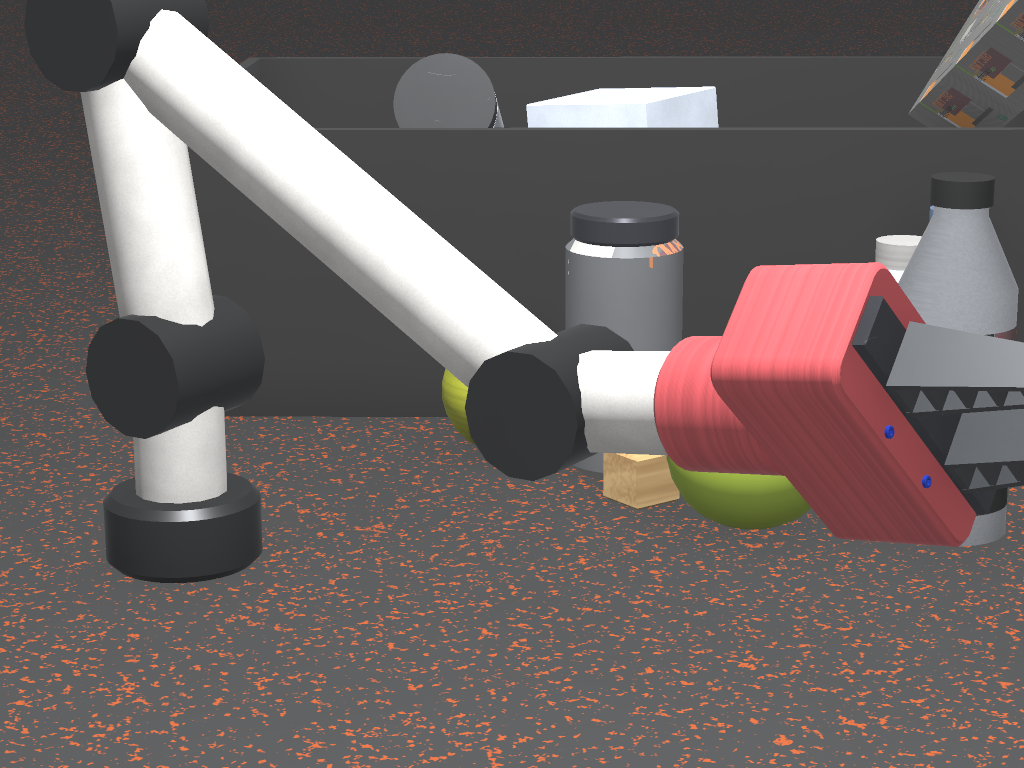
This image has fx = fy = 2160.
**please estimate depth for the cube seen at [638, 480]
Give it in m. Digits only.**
1.1

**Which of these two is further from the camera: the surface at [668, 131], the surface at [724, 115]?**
surface at [724, 115]

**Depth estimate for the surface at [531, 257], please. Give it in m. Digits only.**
1.3

